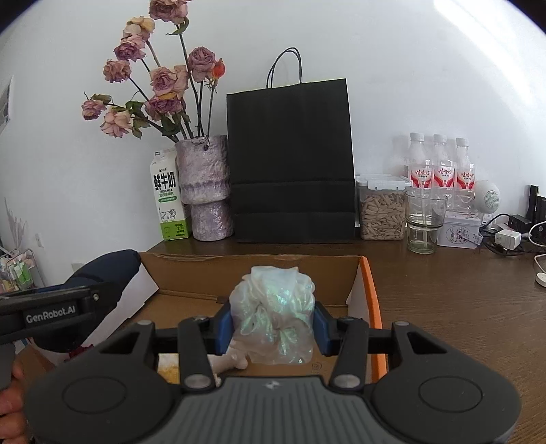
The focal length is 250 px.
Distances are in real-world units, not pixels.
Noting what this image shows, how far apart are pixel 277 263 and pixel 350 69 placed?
1.592ft

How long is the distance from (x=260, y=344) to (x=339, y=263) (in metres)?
0.188

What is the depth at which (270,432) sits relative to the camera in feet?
0.129

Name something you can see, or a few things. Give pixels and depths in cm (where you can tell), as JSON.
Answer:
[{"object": "crumpled iridescent sheer pouch", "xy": [273, 314], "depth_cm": 11.7}, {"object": "seed jar", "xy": [382, 211], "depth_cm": 47.1}, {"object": "brown table", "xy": [461, 307], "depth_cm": 26.1}, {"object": "navy case", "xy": [105, 270]}, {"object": "glass", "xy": [423, 222]}]

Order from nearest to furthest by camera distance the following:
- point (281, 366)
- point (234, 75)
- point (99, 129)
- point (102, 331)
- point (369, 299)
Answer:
point (369, 299) → point (281, 366) → point (102, 331) → point (234, 75) → point (99, 129)

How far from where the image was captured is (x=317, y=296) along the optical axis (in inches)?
12.16

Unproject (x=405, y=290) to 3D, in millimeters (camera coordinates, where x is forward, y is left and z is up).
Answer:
(322, -187, -62)

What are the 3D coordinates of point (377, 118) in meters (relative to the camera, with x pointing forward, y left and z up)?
(0.492, -0.236, 0.293)

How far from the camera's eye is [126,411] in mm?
39

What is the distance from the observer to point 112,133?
41.7 cm

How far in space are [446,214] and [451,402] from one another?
1.658 ft

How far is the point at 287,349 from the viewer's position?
120mm

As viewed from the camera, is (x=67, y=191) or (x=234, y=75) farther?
(x=67, y=191)

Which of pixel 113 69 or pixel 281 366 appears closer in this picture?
pixel 281 366

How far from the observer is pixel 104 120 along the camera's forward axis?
1.314ft

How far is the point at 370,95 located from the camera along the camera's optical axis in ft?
1.553

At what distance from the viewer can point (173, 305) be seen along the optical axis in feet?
1.115

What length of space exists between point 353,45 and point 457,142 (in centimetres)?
33.1
